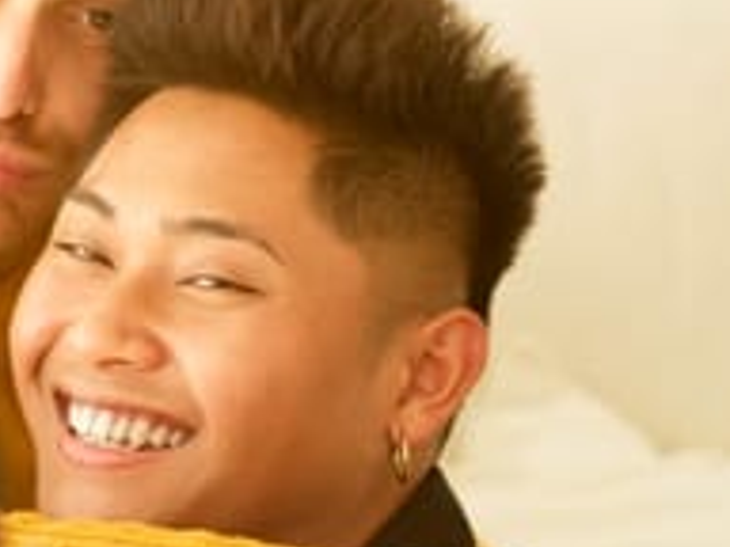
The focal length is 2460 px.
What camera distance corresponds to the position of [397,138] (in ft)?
4.19

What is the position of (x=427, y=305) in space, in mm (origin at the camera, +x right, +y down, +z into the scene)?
(32, 17, 1284)

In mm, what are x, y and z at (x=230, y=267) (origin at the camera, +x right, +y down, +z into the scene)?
(-66, -3, 1211)

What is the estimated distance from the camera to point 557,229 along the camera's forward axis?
195 cm

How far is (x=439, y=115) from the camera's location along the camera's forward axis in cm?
129

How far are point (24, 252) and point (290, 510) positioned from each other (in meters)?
0.34

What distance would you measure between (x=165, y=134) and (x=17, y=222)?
0.21 m

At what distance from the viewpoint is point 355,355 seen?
1.24 m

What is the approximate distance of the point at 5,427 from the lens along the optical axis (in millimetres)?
1520

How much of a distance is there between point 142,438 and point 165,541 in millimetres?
138

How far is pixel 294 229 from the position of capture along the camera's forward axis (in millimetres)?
1230

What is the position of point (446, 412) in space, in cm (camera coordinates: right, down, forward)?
(4, 7, 130)

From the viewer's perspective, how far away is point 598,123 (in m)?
1.96

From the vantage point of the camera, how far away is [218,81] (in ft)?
4.19

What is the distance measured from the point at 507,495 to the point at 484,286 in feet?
1.72

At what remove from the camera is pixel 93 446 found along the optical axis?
3.99ft

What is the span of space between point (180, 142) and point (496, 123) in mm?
176

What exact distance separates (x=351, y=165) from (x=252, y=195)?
6 centimetres
